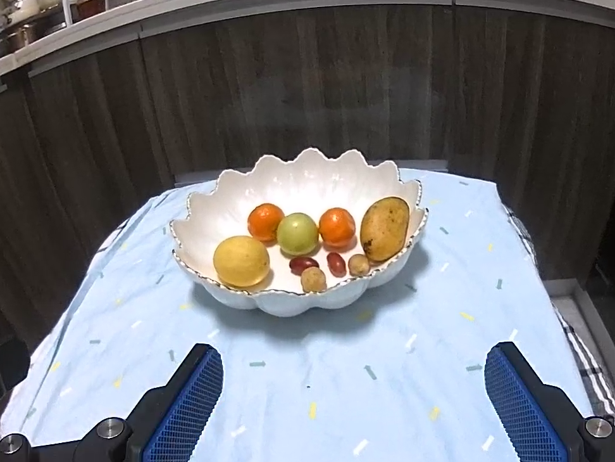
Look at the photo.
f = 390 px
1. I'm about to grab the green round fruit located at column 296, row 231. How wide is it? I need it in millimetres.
47 millimetres
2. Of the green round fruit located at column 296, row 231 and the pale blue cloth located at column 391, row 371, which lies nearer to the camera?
the pale blue cloth
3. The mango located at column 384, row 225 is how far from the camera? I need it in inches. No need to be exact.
16 inches
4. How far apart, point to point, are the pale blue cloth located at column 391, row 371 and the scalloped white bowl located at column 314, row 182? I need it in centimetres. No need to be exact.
29 centimetres
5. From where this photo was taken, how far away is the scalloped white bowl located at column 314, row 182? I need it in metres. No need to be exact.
0.52 metres
